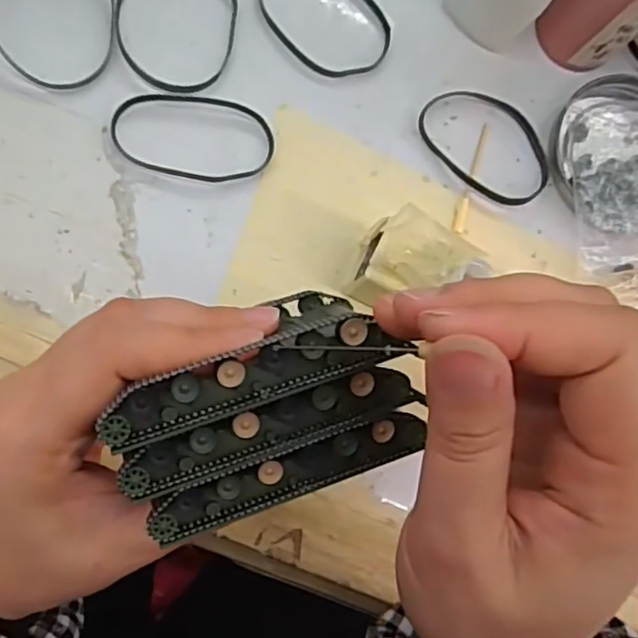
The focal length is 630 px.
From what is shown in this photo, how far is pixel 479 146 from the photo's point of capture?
13.19 inches

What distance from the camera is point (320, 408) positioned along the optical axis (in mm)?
187

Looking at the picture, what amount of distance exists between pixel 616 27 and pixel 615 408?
24.5 cm

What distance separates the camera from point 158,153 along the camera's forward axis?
0.955 ft

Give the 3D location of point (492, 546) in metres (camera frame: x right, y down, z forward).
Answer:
(0.042, 0.057, 0.155)

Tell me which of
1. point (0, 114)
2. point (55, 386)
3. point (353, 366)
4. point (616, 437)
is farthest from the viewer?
point (0, 114)

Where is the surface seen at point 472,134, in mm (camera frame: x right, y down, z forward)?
(74, -89, 334)

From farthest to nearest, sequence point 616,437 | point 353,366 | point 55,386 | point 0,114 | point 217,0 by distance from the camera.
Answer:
point 217,0
point 0,114
point 353,366
point 55,386
point 616,437

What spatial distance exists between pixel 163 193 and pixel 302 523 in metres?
0.163

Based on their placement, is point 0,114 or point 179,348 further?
point 0,114

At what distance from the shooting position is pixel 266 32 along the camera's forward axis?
31.3 cm

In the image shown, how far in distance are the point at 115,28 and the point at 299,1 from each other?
0.088 m

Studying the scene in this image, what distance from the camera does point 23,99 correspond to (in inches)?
11.01

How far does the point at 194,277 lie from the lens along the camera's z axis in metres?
0.287

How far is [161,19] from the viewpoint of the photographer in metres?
0.299

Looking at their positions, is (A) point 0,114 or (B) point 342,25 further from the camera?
(B) point 342,25

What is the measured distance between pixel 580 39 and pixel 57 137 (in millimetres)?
255

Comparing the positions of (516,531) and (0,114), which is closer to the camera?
(516,531)

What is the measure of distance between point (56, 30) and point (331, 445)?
0.228 metres

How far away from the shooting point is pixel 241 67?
1.009 ft

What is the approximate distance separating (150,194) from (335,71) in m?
0.109

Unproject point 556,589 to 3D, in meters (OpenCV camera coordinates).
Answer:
(0.056, 0.066, 0.153)

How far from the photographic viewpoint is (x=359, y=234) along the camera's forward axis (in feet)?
1.004
